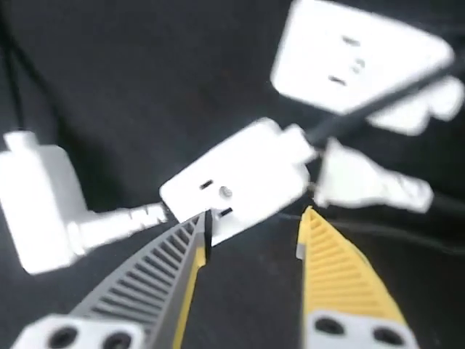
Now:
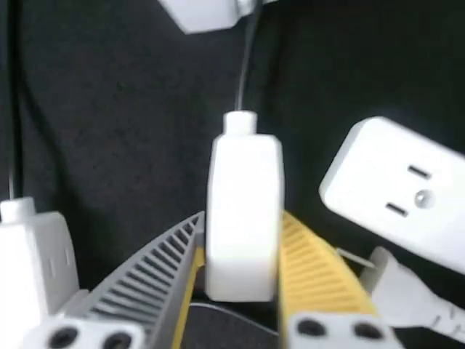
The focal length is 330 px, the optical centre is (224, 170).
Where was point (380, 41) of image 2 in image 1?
out of view
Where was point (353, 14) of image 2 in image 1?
out of view
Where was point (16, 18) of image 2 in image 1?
out of view
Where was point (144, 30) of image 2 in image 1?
out of view
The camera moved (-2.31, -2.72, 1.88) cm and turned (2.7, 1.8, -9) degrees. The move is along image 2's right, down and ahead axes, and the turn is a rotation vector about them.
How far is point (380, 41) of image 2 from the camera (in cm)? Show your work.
Match in image 1: out of view, so can't triangulate
Depth by eye: about 10.0 cm
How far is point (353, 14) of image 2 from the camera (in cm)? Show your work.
Match in image 1: out of view, so can't triangulate
Depth by eye: about 10.0 cm
